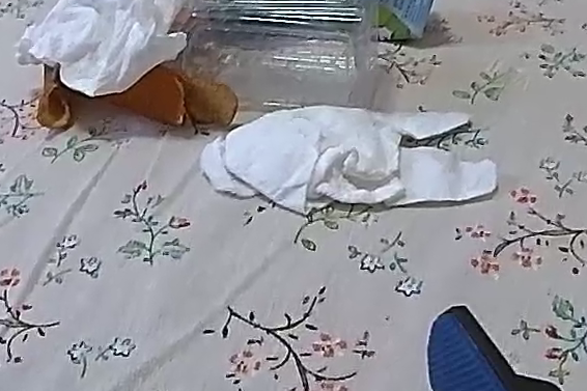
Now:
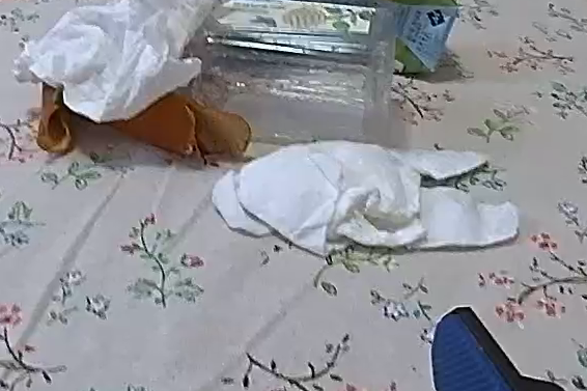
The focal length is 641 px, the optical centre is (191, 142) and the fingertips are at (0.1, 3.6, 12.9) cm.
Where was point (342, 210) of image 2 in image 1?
[321, 170]
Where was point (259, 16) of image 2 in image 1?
out of view
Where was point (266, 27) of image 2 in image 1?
[248, 0]
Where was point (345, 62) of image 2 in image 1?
[328, 30]
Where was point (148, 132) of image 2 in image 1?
[142, 104]
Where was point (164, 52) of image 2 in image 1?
[151, 28]
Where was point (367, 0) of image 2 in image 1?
out of view
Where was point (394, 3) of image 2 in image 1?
out of view
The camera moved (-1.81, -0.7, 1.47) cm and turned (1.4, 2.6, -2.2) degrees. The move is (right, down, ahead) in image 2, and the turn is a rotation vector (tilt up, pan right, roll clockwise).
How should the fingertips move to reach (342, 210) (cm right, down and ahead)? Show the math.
Same point in image 1: (321, 170)
Lens distortion: small
With the camera's turn undone = (321, 170) rotated by (-1.4, -2.6, 2.2) degrees = (290, 190)
Shift in x = 290 - 342 = -52 px
Pixels from centre = 290 - 191 = 99 px
Depth = (focal length · move right - pixels from centre · move ahead) / shift = (641 · (-1.81) - 99 · 1.47) / (-52) = (-1160.21 - 145.53) / (-52) = -1305.74 / (-52) = 25.1 cm
Right of the camera ≈ 6.1 cm
Down from the camera ≈ 2.8 cm
Offset = (right, down, depth) - fingertips = (6.1, 2.8, 25.1) - (0.1, 3.6, 12.9) = (6.0, -0.8, 12.2) cm
Is that point where the fingertips would close? no
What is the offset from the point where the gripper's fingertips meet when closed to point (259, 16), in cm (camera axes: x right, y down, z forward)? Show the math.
Same point in image 1: out of view, so can't triangulate
Depth ≈ 30.1 cm
Right of the camera = (x - centre x) · depth / focal length = (259 - 191) · 30.1 / 641 = 3.2 cm
Down from the camera = (y - centre y) · depth / focal length = (16 - 142) · 30.1 / 641 = -5.9 cm
Offset = (right, down, depth) - fingertips = (3.2, -5.9, 30.1) - (0.1, 3.6, 12.9) = (3.1, -9.5, 17.2) cm
Is that point where the fingertips would close? no
